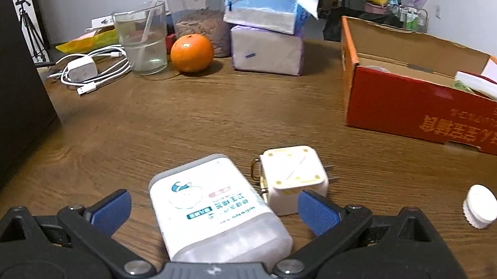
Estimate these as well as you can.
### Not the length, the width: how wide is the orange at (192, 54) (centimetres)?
Probably around 6.3cm.

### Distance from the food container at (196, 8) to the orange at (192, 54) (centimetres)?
~8.9cm

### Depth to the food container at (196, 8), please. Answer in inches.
Its depth is about 15.2in.

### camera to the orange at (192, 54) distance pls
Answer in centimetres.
Around 36.1cm.

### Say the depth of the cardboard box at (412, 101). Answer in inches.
That's 8.0in.

